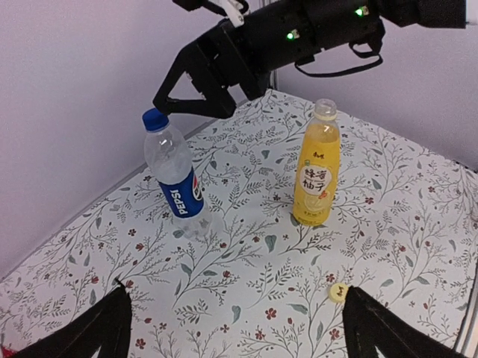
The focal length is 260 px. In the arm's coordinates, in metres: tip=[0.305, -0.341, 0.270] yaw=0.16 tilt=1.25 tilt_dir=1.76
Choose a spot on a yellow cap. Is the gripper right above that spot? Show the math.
Yellow cap: at (337, 292)
Spot straight below the gripper: below the image
Gap right in the image ≈ 0.122 m
Gap up in the image ≈ 0.083 m
Image right, in the arm's axes = (cos(yaw), sin(yaw)) = (cos(0.16), sin(0.16)) = (0.987, 0.159)
Image up, in the arm's axes = (-sin(yaw), cos(yaw)) = (-0.159, 0.987)
Move = gap right * image right + gap up * image up = 0.122 * (0.987, 0.159) + 0.083 * (-0.159, 0.987) = (0.107, 0.101) m
Target = tip + move = (0.305, -0.341) + (0.107, 0.101) = (0.412, -0.240) m
Length of the move = sqrt(0.107^2 + 0.101^2) = 0.147 m
Lined up (within 0.02 m)? 0.147 >= 0.02, so no
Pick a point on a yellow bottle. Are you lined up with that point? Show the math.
Yellow bottle: at (319, 159)
Spot straight below the gripper: below the image
Gap right in the image ≈ 0.097 m
Gap up in the image ≈ 0.215 m
Image right, in the arm's axes = (cos(yaw), sin(yaw)) = (cos(0.16), sin(0.16)) = (0.987, 0.159)
Image up, in the arm's axes = (-sin(yaw), cos(yaw)) = (-0.159, 0.987)
Move = gap right * image right + gap up * image up = 0.097 * (0.987, 0.159) + 0.215 * (-0.159, 0.987) = (0.062, 0.228) m
Target = tip + move = (0.305, -0.341) + (0.062, 0.228) = (0.367, -0.113) m
Length of the move = sqrt(0.062^2 + 0.228^2) = 0.236 m
Lined up (within 0.02 m)? 0.236 >= 0.02, so no
